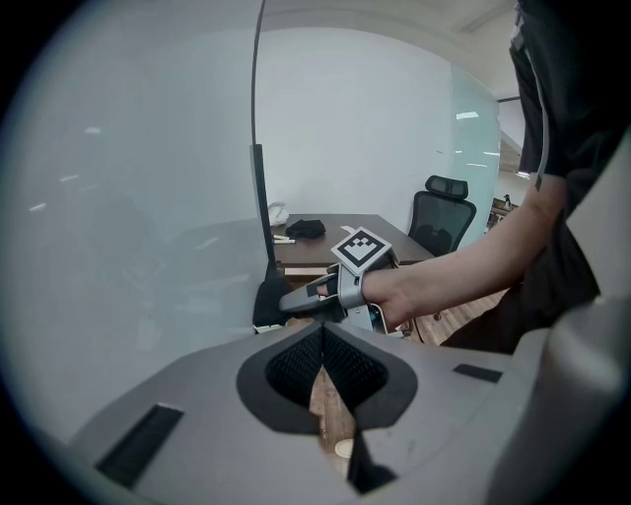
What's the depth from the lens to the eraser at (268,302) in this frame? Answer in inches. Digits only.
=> 9.8
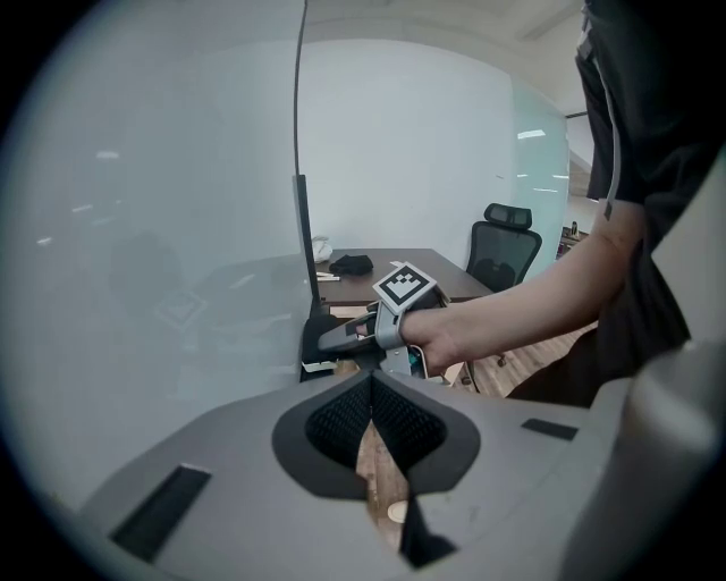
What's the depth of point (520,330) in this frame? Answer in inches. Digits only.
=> 5.9
